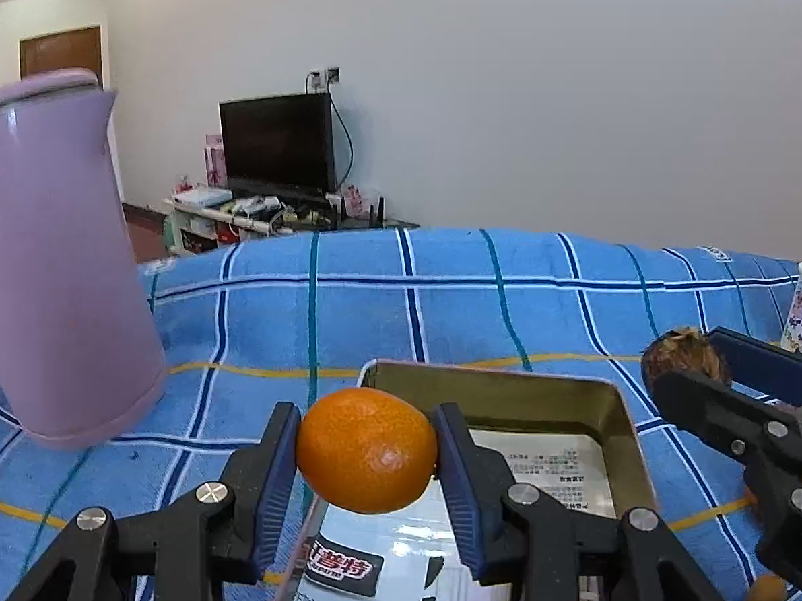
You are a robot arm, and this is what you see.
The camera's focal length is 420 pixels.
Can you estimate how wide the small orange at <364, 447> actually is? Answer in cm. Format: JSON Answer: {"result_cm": 3.7}
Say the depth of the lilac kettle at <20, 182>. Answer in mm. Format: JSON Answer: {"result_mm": 154}
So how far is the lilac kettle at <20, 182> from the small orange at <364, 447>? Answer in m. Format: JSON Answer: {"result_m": 0.213}
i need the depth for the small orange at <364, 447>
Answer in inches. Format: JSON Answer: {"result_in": 3.9}
